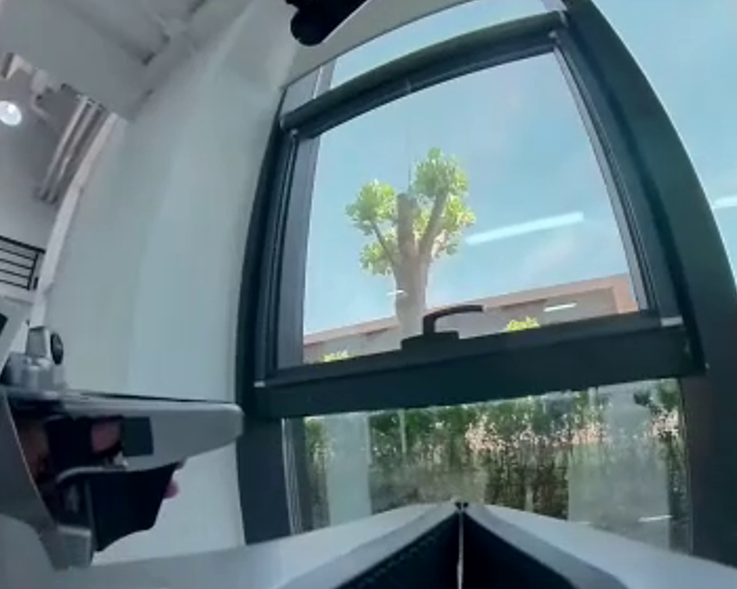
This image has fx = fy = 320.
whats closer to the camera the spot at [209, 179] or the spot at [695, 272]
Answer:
That would be the spot at [695, 272].
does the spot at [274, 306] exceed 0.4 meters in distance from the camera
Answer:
Yes.
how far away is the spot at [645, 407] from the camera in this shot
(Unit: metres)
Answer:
The spot at [645, 407] sits about 0.376 meters away.
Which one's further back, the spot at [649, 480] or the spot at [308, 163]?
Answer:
The spot at [308, 163] is more distant.
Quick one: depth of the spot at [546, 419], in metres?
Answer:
Its depth is about 0.476 meters.
